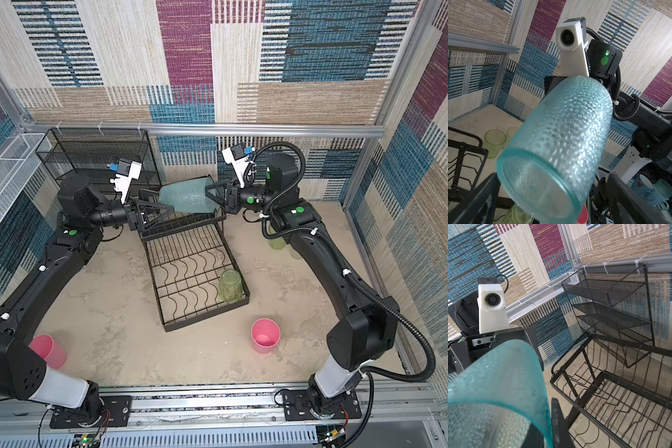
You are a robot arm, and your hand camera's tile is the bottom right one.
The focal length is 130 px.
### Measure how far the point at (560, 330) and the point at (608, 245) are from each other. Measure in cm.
That's roughly 46.8 cm.

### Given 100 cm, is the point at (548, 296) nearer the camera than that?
Yes.

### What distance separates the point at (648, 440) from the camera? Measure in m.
It's 0.375 m away.

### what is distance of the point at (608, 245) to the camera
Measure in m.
Its depth is about 0.471 m.

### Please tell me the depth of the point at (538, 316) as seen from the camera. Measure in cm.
I'd say 72.0 cm.

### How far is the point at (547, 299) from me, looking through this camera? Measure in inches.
Roughly 23.8 in from the viewpoint.

